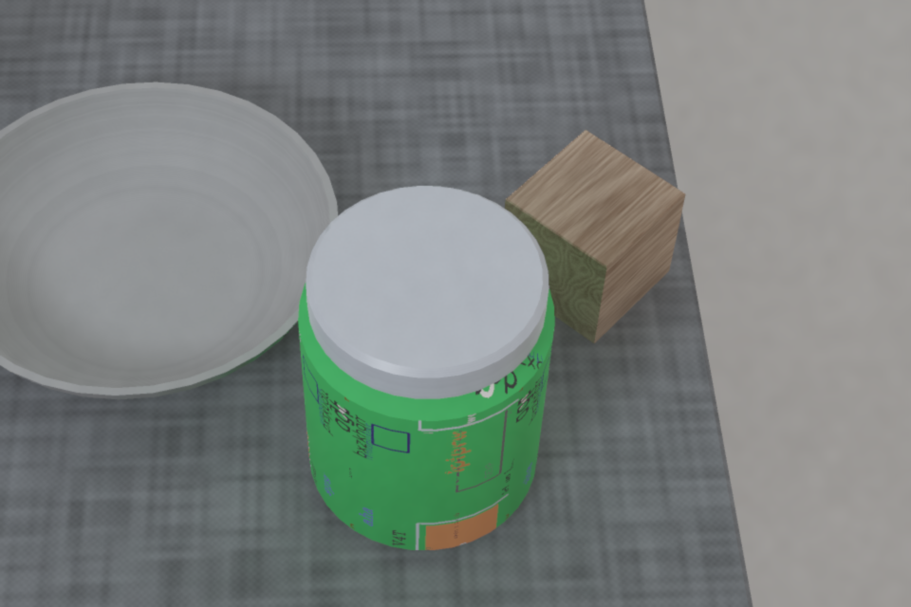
Query: How far back from the lens is the jar at (x=425, y=365)?
Result: about 47.6 centimeters
Query: What is the depth value of pixel (x=710, y=299)?
Result: about 142.5 centimeters
Query: What's the camera depth reading for pixel (x=699, y=267)?
Result: about 144.5 centimeters
Query: Who's closer to the camera, pixel (x=264, y=214) or pixel (x=448, y=490)?
Result: pixel (x=448, y=490)
Query: What's the range from the camera to the block at (x=599, y=230)?
Result: about 58.6 centimeters
Query: Looking at this photo, what's the depth of pixel (x=108, y=15)?
Result: about 71.0 centimeters
